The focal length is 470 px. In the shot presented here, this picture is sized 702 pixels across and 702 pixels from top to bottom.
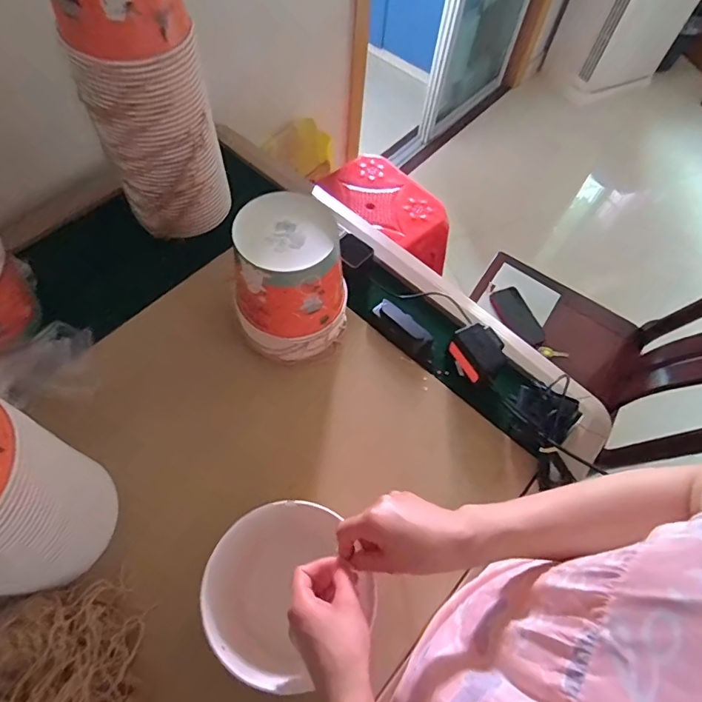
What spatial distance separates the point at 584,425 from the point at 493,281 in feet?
1.895

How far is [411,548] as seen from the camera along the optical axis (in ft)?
1.353

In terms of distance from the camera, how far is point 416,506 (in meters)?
0.439

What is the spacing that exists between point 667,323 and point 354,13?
3.476 feet

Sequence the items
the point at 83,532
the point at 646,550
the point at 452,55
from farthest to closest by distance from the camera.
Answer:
the point at 452,55 → the point at 83,532 → the point at 646,550

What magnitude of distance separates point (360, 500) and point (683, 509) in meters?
0.352

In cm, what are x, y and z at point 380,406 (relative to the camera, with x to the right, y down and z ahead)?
(4.2, 7.9, 67.4)

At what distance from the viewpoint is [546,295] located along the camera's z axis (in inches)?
47.05

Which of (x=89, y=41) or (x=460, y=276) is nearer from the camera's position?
(x=89, y=41)

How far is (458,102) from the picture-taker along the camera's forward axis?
2146mm

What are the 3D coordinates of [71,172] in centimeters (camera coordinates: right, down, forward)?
(-52.2, -33.3, 88.2)

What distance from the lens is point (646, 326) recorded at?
46.37 inches

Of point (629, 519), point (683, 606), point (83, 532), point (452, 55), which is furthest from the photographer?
point (452, 55)

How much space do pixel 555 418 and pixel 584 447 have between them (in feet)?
0.292

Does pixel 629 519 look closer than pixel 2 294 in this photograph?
Yes

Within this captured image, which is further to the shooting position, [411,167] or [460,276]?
[411,167]

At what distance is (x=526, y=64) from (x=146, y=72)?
236.0cm

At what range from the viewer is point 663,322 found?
1.094 m

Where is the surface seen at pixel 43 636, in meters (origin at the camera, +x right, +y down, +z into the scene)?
(-0.299, 0.277, 0.458)

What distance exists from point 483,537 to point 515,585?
66mm

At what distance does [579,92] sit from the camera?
2383mm

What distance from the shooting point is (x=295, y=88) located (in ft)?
3.985

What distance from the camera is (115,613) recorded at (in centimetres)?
51.4
